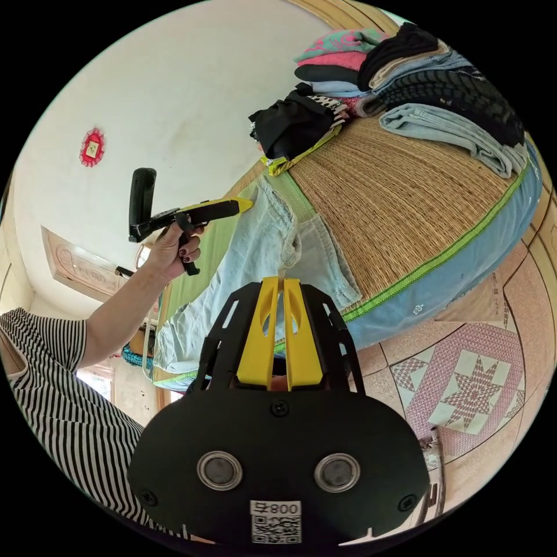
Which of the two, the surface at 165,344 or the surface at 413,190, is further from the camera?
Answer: The surface at 165,344.
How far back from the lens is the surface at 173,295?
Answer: 101.7 cm.
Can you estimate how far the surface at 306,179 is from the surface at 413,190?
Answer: 31.4 cm.
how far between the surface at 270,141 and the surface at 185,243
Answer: 38.2 cm.
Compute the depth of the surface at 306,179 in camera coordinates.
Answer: 42.8 cm.
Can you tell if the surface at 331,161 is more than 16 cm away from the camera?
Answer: Yes.
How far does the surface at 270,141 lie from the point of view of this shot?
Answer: 36.2 cm.
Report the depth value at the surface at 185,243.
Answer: 25.2 cm.
